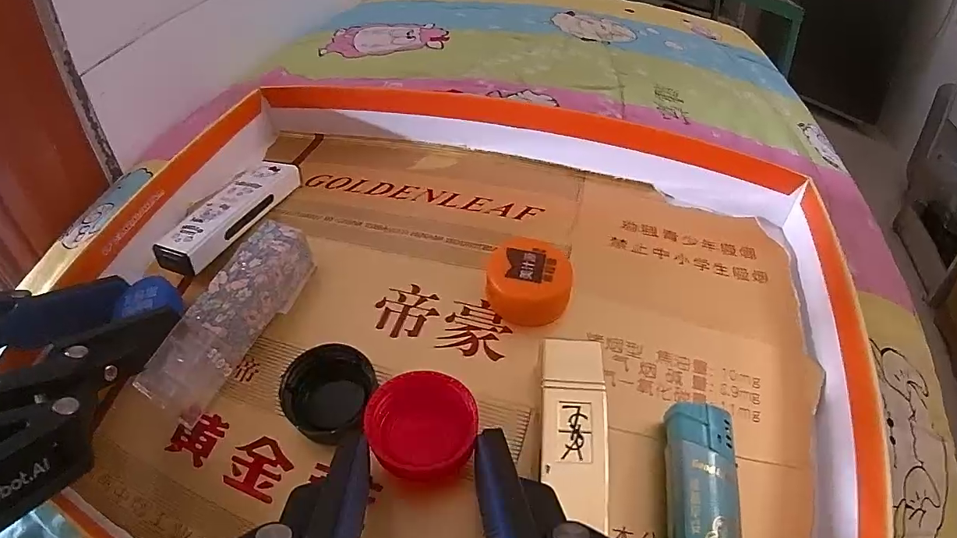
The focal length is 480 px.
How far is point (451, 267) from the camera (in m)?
0.179
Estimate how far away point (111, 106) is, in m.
0.256
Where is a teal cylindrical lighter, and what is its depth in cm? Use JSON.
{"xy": [701, 477], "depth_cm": 11.1}
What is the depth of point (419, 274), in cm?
17.8
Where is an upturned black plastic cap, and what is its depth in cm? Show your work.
Location: (326, 391)
Edges: (303, 434), (347, 345)
Apparent span = √((347 − 303)² + (434 − 345)²) = 99 px
Actual span ≈ 3.1 cm
Distance from the camera = focal length × actual span / apparent span = 480 × 3.1 / 99 = 15.0 cm
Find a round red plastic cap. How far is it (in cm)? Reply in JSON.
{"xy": [421, 418], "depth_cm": 12.8}
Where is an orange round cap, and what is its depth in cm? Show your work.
Location: (526, 278)
Edges: (486, 281), (573, 285)
Apparent span = √((573 − 486)² + (285 − 281)²) = 87 px
Actual span ≈ 2.9 cm
Distance from the camera = focal length × actual span / apparent span = 480 × 2.9 / 87 = 16.0 cm
